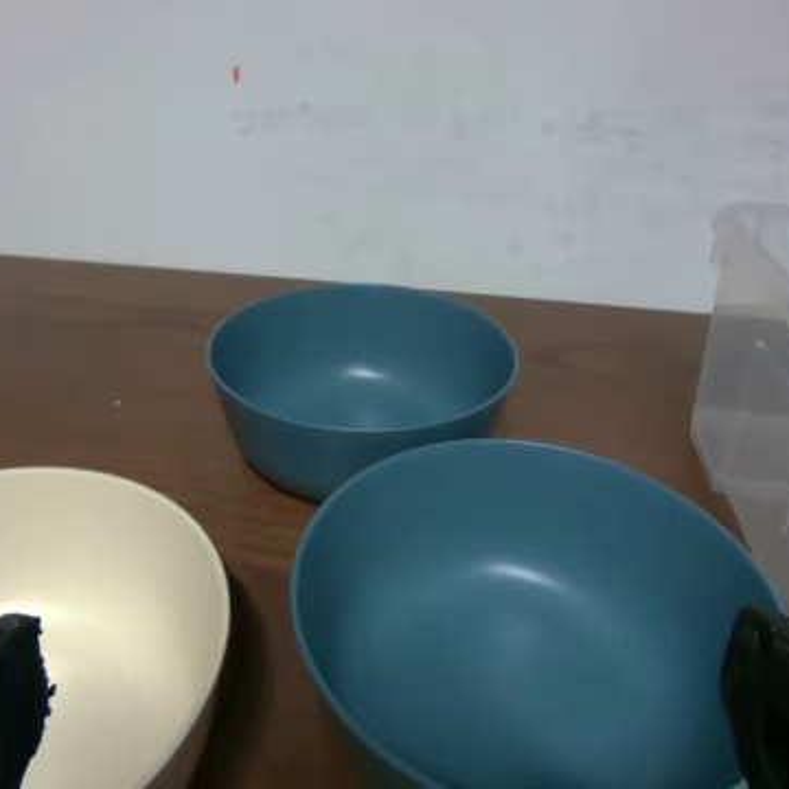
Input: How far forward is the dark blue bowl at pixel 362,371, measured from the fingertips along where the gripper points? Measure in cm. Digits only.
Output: 35.6
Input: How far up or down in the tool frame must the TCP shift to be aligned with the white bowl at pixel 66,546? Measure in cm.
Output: down 11.3
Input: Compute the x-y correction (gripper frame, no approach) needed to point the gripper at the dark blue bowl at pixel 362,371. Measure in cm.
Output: left 0.5, then down 11.9
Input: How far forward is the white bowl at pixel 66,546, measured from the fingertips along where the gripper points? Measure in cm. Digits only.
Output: 16.4
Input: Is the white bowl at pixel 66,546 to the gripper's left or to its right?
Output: left
